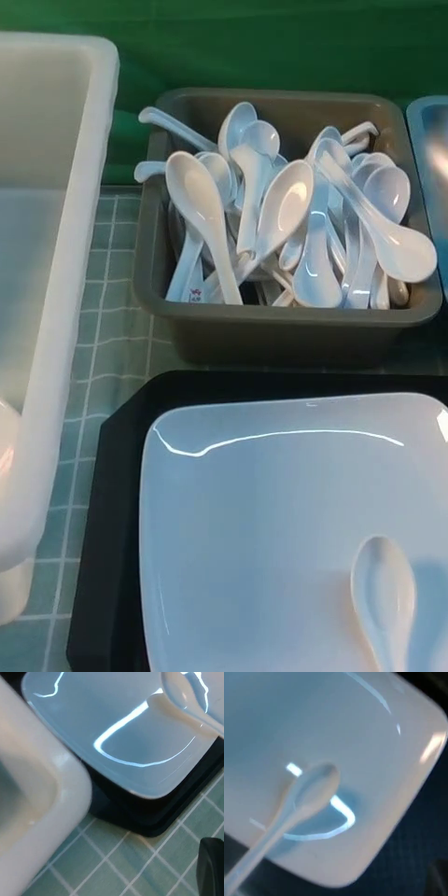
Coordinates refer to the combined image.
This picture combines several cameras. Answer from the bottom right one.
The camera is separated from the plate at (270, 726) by 38.7 cm.
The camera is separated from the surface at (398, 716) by 41.5 cm.
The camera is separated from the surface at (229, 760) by 37.0 cm.
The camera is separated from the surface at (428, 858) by 41.3 cm.
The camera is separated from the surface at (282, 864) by 35.3 cm.
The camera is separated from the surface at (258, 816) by 36.7 cm.
